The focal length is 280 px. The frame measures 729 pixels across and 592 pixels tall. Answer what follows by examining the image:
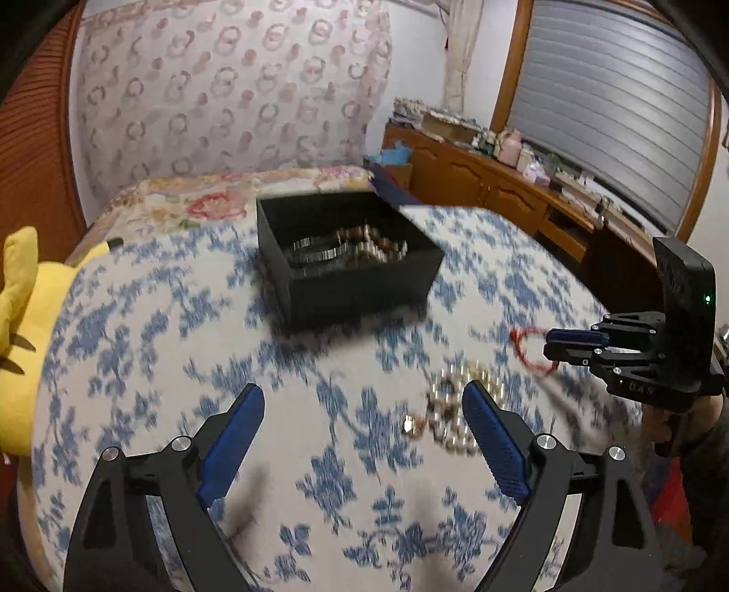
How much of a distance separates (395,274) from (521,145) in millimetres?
1743

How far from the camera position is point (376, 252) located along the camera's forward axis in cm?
25.6

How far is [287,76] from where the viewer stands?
137.4 centimetres

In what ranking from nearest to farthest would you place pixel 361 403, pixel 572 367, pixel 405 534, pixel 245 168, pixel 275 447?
pixel 405 534 → pixel 275 447 → pixel 361 403 → pixel 572 367 → pixel 245 168

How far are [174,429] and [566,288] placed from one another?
1.567 feet

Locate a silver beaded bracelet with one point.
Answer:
(456, 410)

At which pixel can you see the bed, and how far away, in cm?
(151, 346), 16.8 cm

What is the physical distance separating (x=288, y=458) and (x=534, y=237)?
1455mm

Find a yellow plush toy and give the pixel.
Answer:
(23, 342)

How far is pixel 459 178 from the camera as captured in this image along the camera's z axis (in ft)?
4.933

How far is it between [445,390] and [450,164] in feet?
5.659

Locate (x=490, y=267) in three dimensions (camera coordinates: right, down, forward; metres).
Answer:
(0.159, -0.053, 0.326)

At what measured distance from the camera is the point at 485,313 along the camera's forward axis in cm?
26.1

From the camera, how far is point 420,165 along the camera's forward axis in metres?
1.753

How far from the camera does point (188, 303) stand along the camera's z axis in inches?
8.08

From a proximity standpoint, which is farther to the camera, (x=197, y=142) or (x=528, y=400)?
(x=197, y=142)

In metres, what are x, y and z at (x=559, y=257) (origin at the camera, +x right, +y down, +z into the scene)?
(0.970, -0.263, 1.131)

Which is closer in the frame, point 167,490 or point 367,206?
point 167,490

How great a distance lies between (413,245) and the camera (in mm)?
249

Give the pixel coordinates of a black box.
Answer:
[346,260]

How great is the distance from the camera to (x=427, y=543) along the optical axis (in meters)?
0.113
